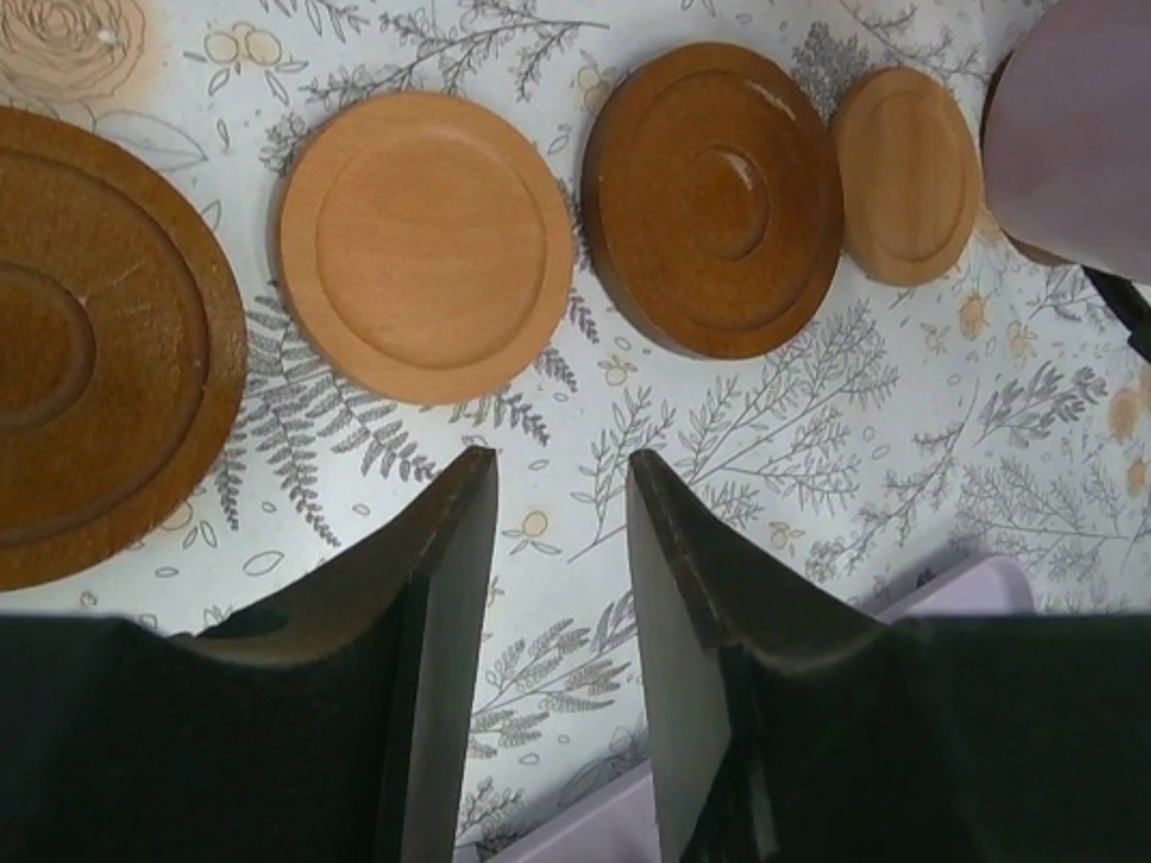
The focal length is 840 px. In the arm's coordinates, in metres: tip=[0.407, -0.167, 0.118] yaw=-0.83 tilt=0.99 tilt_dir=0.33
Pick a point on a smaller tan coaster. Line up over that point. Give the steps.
Smaller tan coaster: pixel (909, 177)
Spot straight below the gripper: (371, 425)
Error right in the image ≈ 0.220 m
Error up in the image ≈ 0.094 m
Image right, in the arm's axes = (cos(yaw), sin(yaw)) = (cos(-0.83), sin(-0.83)) = (0.675, -0.738)
Image up, in the arm's axes = (-sin(yaw), cos(yaw)) = (0.738, 0.675)
Move = error right × image right + error up × image up = 0.220 × (0.675, -0.738) + 0.094 × (0.738, 0.675) = (0.218, -0.099) m
Goal = tip + move = (0.407, -0.167) + (0.218, -0.099) = (0.625, -0.266) m
Length of the move = √(0.218² + (-0.099)²) = 0.239 m
Lined up already (within 0.02 m)? 0.239 ≥ 0.02, so no
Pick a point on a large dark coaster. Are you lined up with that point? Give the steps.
Large dark coaster: pixel (37, 348)
Spot straight below the gripper: (371, 425)
Error right in the image ≈ -0.082 m
Error up in the image ≈ 0.022 m
Image right, in the arm's axes = (cos(yaw), sin(yaw)) = (cos(-0.83), sin(-0.83)) = (0.675, -0.738)
Image up, in the arm's axes = (-sin(yaw), cos(yaw)) = (0.738, 0.675)
Move = error right × image right + error up × image up = -0.082 × (0.675, -0.738) + 0.022 × (0.738, 0.675) = (-0.039, 0.075) m
Goal = tip + move = (0.407, -0.167) + (-0.039, 0.075) = (0.368, -0.092) m
Length of the move = √((-0.039)² + 0.075²) = 0.085 m
Lined up (within 0.02 m)? 0.085 ≥ 0.02, so no
